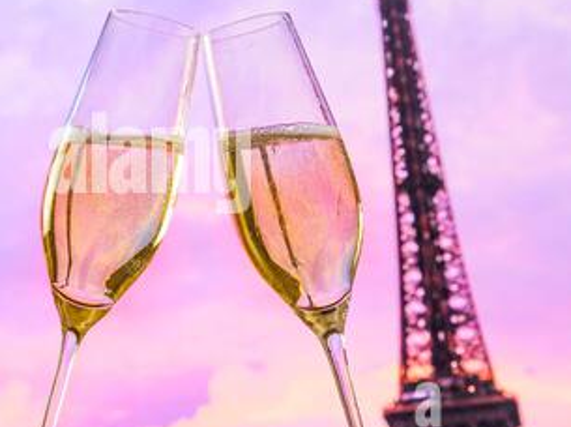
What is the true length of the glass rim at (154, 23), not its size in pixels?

4.0 cm

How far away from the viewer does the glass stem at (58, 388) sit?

72.9 cm

